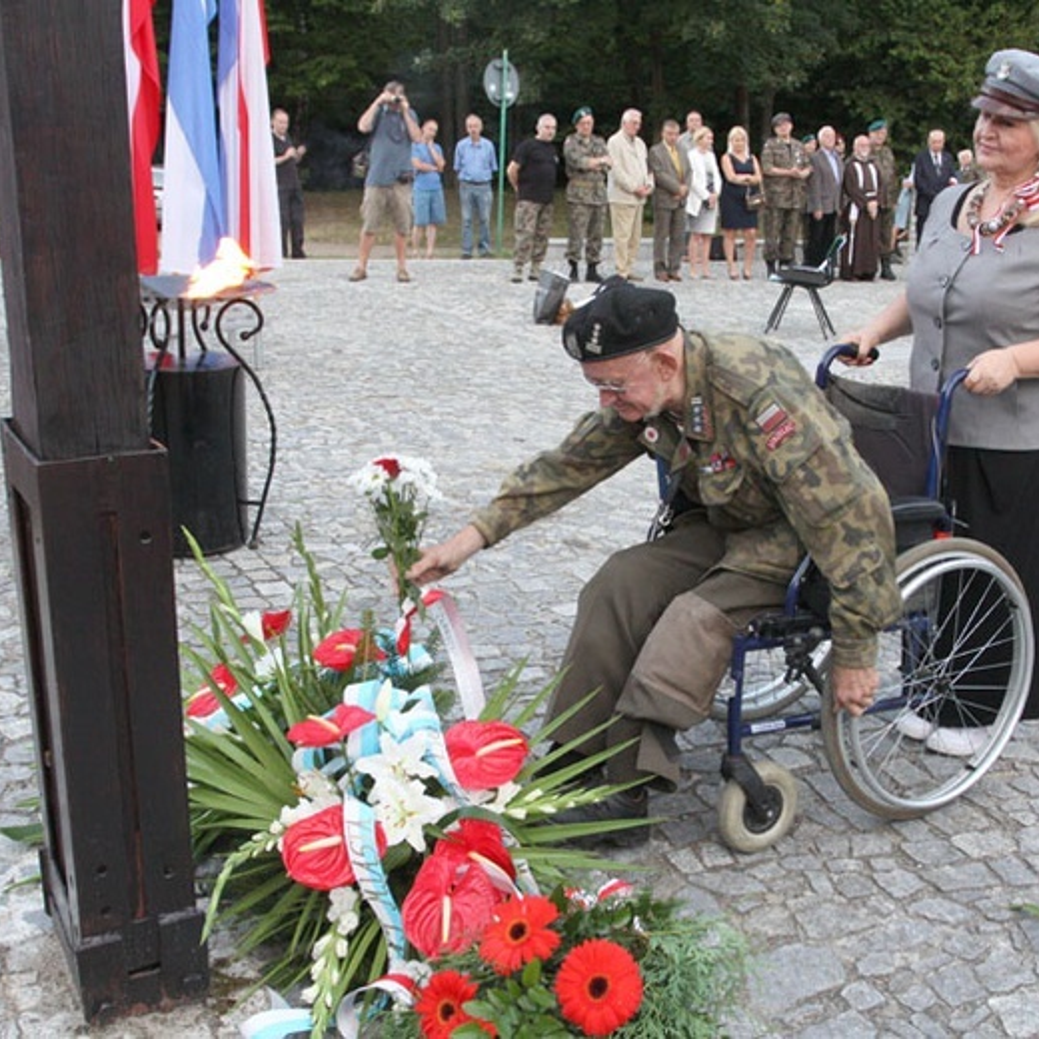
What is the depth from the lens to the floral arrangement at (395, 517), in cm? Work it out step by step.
Edges: (376, 458), (414, 598)
Actual span parallel to the image plane ≈ 33.9 cm
Span in pixels = sqrt((414 - 376)^2 + (598 - 458)^2) = 145 px
Focal length ≈ 1430 px
Depth = focal length * actual span / span in pixels = 1430 * 33.9 / 145 = 334.3 cm
